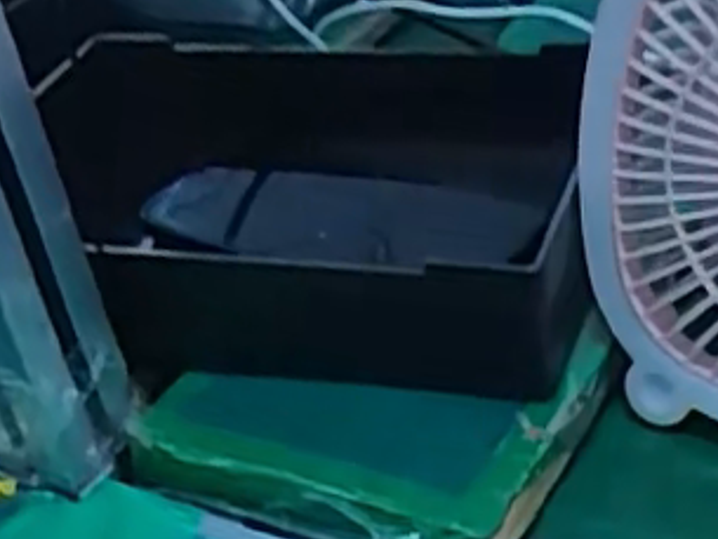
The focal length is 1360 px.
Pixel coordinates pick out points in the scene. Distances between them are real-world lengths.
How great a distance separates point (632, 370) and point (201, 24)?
1.221 feet

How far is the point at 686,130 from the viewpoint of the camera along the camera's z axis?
1.469 ft

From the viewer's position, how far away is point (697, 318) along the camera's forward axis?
0.466 meters

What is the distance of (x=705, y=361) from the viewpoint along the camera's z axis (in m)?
0.474

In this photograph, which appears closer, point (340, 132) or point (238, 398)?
point (238, 398)

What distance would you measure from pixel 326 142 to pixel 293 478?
22.1 cm

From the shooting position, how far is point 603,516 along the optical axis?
0.462 m

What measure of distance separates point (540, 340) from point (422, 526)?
118mm

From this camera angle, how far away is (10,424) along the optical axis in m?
0.492

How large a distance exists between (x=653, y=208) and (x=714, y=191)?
0.022 meters

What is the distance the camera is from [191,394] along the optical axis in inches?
19.99

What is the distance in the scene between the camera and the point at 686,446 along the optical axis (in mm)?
479

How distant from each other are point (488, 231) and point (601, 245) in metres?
0.119

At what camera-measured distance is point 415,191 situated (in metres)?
0.616

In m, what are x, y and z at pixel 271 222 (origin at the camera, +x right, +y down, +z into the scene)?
(-0.042, -0.023, 0.665)

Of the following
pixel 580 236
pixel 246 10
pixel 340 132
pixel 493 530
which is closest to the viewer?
pixel 493 530

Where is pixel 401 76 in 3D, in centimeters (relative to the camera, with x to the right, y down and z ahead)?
(1.9, -8.8, 61.9)

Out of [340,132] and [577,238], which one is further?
[340,132]

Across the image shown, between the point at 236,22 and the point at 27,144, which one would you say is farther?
the point at 236,22

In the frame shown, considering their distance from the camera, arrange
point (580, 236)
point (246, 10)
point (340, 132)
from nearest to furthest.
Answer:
point (580, 236) → point (340, 132) → point (246, 10)

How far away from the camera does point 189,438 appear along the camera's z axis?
1.602 ft

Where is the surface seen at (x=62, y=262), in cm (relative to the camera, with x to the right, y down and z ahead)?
(-9.8, -0.2, 46.3)

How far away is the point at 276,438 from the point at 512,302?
0.108m
